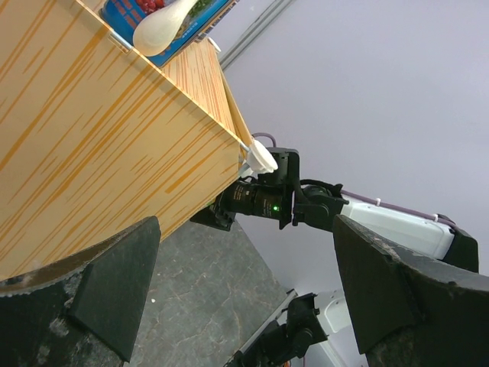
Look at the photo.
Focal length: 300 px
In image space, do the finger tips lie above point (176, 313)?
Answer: yes
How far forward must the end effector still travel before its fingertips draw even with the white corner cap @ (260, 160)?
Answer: 0.114 meters
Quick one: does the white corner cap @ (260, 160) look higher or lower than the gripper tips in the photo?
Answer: higher
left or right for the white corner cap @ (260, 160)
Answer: right
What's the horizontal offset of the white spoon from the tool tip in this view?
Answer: left by 0.065 meters
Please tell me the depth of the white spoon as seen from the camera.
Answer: 0.217 meters
